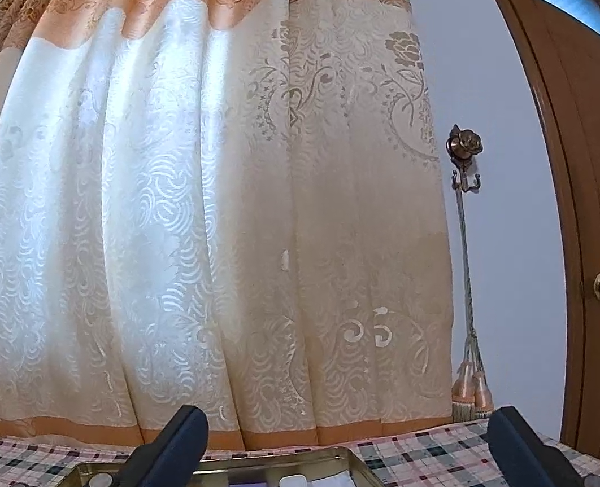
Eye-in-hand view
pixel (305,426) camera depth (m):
0.413
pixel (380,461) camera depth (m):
0.343
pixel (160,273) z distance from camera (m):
0.414
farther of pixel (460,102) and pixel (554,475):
pixel (460,102)
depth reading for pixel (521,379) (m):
0.507
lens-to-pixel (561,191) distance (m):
0.587
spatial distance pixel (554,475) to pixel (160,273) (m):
0.433
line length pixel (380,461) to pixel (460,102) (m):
0.630
